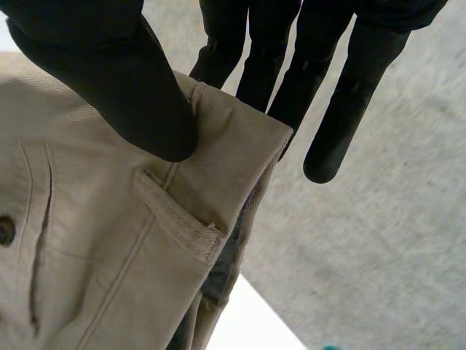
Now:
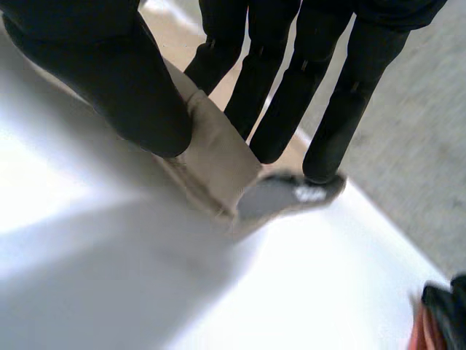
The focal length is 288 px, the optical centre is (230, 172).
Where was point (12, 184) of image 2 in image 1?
out of view
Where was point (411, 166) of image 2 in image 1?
[280, 262]
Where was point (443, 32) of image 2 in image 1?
[292, 163]
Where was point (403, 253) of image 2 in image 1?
[272, 338]
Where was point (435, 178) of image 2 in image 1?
[297, 272]
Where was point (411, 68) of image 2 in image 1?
[274, 186]
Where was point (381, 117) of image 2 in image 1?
[257, 221]
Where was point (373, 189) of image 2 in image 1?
[256, 279]
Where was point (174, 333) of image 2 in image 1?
out of view
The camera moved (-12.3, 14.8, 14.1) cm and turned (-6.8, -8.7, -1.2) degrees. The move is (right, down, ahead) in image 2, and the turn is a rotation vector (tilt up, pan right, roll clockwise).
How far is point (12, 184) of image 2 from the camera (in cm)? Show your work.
Same point in image 1: out of view, so can't triangulate
Depth ≈ 14.5 cm
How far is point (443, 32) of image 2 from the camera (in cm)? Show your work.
Same point in image 1: (292, 163)
Lens distortion: small
With the camera's turn undone = (292, 163) rotated by (6.8, 8.7, 1.2) degrees = (341, 129)
Parallax in x = 341 - 443 = -102 px
Pixels from centre = 341 - 230 = 111 px
Depth = (focal length · move right - pixels from centre · move ahead) / parallax = (288 · (-12.3) - 111 · 14.1) / (-102) = (-3542.4 - 1565.1) / (-102) = -5107.5 / (-102) = 50.1 cm
